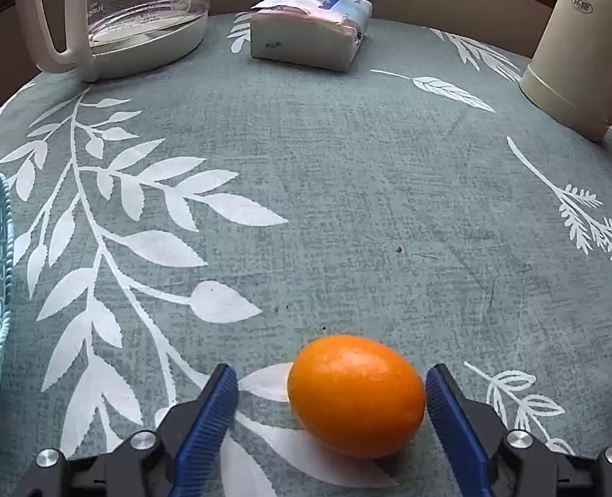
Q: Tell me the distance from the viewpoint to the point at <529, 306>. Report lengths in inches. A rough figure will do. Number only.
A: 6
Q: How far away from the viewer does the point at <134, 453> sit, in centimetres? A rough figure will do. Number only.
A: 6
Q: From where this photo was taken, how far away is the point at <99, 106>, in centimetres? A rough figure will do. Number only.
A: 23
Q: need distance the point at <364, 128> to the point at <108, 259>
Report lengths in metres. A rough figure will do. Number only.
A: 0.17
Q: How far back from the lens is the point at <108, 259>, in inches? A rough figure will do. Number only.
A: 6
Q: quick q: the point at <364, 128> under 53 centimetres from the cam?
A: Yes
